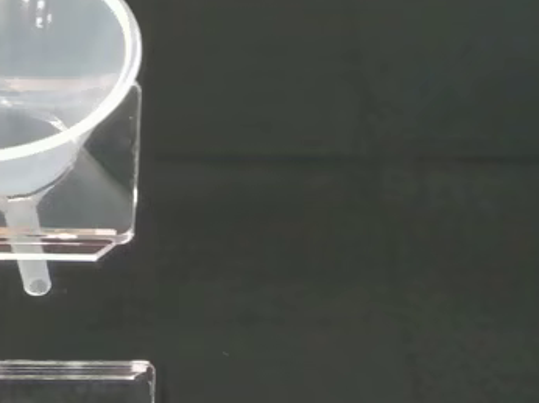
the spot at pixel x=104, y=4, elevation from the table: 22.5 cm
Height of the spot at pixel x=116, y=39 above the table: 22.1 cm
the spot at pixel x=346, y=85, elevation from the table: 0.0 cm
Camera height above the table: 39.3 cm
